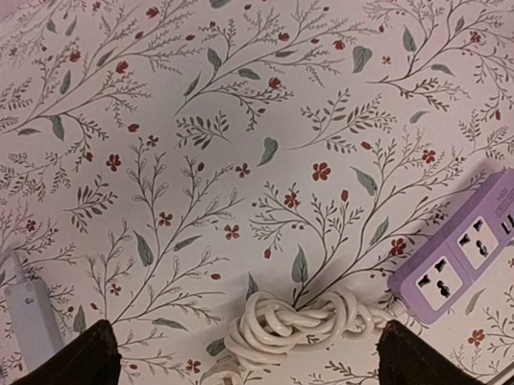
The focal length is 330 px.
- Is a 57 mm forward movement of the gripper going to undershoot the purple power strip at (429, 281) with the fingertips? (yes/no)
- Yes.
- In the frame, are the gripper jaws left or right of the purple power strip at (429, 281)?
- Left.
